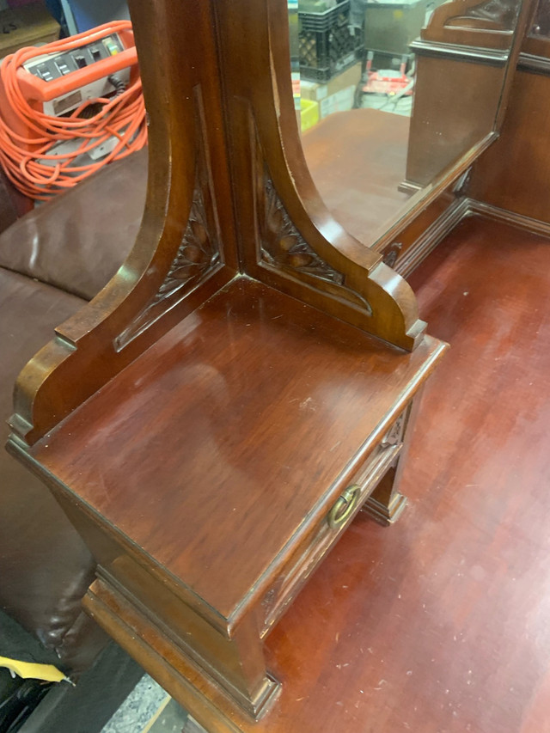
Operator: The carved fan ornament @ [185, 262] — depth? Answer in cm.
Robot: Depth: 61.6 centimetres.
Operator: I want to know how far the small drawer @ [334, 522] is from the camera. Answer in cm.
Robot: Close to 58.5 centimetres.
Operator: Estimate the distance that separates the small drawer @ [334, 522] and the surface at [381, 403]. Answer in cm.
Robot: The distance is about 9.5 centimetres.
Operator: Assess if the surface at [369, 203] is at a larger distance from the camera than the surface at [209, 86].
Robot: yep
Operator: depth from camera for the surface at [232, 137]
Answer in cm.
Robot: That's 58.9 centimetres.
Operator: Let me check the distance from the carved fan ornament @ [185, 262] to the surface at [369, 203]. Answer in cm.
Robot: About 26.2 centimetres, straight-line.
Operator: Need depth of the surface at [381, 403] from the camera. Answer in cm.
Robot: I'd say 57.0 centimetres.
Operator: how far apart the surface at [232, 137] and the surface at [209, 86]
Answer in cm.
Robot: 4.4 centimetres or so.
